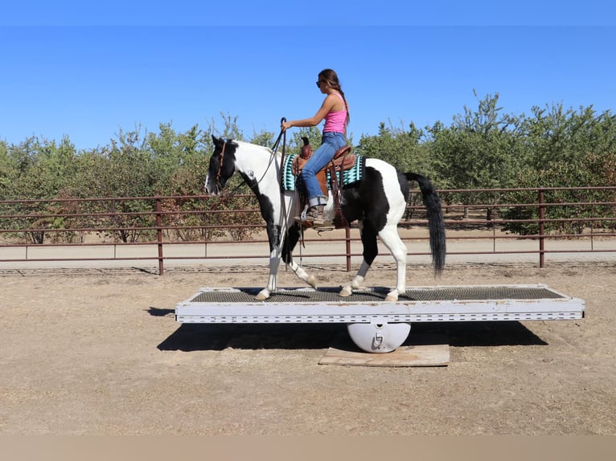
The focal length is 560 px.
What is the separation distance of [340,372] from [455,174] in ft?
71.9

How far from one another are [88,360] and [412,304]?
339 cm

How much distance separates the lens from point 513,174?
80.5ft

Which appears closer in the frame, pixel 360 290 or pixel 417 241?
pixel 360 290

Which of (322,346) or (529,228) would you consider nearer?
(322,346)

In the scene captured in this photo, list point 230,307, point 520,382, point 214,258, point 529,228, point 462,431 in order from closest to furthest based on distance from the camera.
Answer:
point 462,431 → point 520,382 → point 230,307 → point 214,258 → point 529,228

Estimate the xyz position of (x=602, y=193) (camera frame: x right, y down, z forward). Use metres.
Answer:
(10.13, -1.29, 19.39)

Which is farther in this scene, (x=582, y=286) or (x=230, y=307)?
(x=582, y=286)

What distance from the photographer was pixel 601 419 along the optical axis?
395cm

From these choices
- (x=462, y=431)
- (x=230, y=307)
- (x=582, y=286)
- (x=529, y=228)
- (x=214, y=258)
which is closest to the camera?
(x=462, y=431)

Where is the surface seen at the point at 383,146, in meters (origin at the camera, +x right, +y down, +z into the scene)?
(4.00, -4.43, 29.72)

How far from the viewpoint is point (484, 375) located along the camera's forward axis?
5.05 m

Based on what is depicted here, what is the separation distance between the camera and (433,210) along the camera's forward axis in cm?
616

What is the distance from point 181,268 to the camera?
476 inches

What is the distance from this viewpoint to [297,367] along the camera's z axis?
18.0 feet

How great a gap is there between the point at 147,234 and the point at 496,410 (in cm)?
1739

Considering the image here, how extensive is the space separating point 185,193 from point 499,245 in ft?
34.7

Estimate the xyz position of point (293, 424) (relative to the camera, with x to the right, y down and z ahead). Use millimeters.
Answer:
(-98, 1357, 3941)

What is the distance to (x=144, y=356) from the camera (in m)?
5.95

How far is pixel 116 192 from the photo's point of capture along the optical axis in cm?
2027

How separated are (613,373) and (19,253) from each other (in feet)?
57.2

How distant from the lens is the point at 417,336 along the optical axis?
643cm

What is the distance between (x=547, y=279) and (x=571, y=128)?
21774 millimetres
